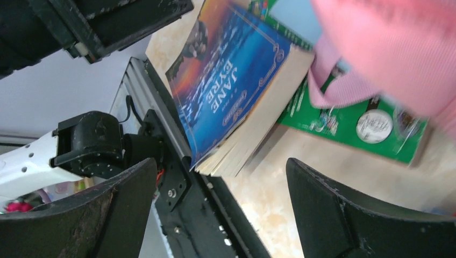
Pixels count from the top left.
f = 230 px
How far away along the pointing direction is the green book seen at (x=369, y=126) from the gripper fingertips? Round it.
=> That'd be 3 cm.
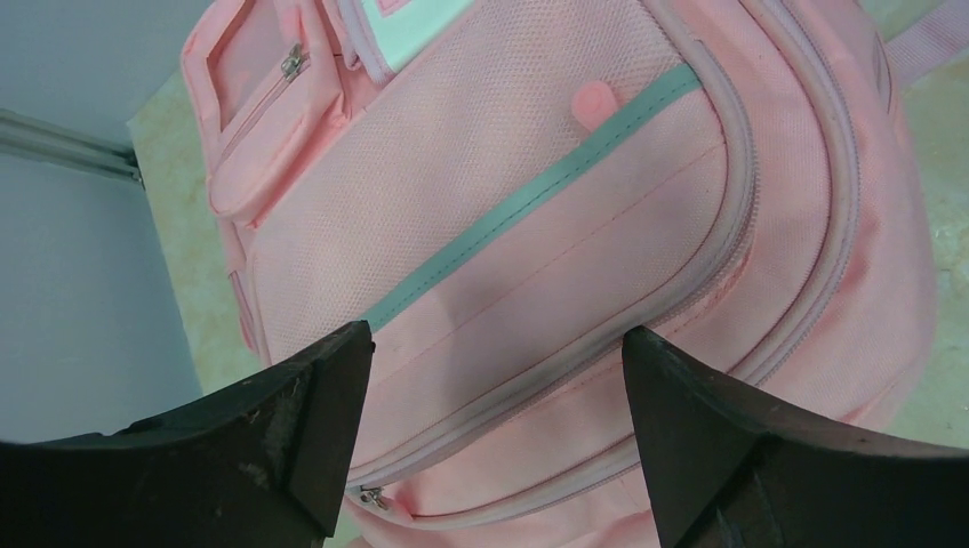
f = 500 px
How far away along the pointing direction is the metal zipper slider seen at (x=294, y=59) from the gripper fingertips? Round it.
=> That'd be 15 cm.
